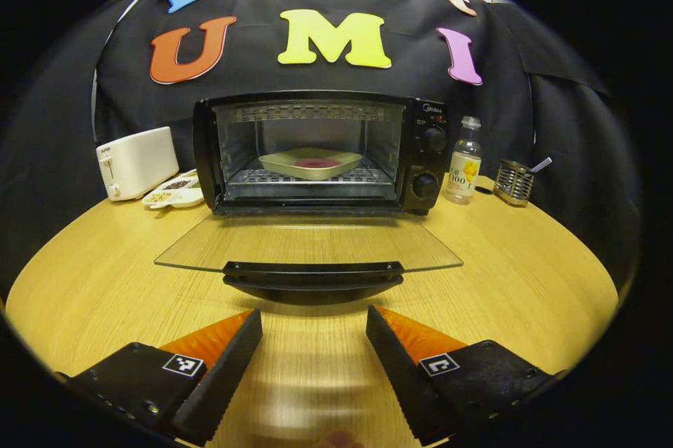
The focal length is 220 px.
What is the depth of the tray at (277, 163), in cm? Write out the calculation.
Physical size ≈ 15.4 cm
Edges: (261, 164), (358, 164)
Size in the image = 358 − 261 = 97 px
Depth = focal length × physical size / size in the image = 220 × 15.4 / 97 = 34.9 cm
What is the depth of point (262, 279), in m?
0.147
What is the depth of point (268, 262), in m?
0.231
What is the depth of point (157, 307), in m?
0.159
